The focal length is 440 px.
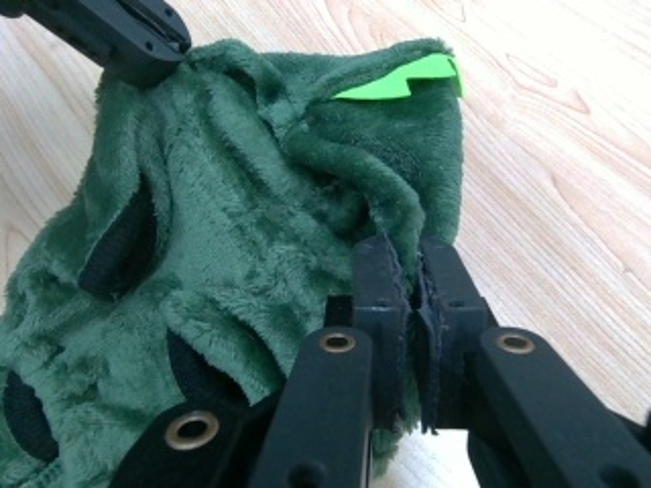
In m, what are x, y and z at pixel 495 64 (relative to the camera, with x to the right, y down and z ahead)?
(0.102, -0.108, 0.257)

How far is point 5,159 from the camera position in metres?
0.256

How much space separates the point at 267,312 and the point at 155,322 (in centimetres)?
4.5

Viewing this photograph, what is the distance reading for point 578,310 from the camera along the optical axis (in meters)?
0.189

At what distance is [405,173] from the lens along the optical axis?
122mm

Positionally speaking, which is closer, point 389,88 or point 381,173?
point 381,173

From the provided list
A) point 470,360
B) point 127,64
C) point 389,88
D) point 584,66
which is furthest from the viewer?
point 584,66

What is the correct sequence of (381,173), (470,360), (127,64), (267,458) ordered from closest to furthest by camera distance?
(267,458) → (470,360) → (381,173) → (127,64)

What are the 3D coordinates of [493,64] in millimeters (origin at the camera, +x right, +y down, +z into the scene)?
(101, -108, 257)

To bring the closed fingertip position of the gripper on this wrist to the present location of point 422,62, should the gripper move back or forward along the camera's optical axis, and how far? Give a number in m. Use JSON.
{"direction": "forward", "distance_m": 0.022}

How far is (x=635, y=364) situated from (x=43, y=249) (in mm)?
229

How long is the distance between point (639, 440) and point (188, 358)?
0.313 feet

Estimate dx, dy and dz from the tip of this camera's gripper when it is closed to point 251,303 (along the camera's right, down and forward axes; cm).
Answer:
(-3.7, 0.9, 0.3)

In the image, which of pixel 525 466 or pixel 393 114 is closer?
pixel 525 466

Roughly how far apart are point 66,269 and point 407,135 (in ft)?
0.368

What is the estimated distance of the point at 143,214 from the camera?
0.152m

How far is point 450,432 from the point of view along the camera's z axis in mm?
173

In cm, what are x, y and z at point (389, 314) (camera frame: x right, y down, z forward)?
(1.1, 1.2, 7.7)

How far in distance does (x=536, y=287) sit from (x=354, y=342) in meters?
0.156

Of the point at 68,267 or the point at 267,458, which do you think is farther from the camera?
the point at 68,267

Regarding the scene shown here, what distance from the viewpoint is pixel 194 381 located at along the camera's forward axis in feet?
0.365

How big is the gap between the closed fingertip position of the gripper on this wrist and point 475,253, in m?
0.108

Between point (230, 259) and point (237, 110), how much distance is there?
59 millimetres

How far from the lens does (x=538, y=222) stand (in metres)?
0.210

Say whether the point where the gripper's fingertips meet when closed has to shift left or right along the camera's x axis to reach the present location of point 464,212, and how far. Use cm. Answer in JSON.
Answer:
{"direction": "right", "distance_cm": 5.1}

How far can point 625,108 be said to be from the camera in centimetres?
23.5

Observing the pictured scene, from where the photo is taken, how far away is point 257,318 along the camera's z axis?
0.110 metres
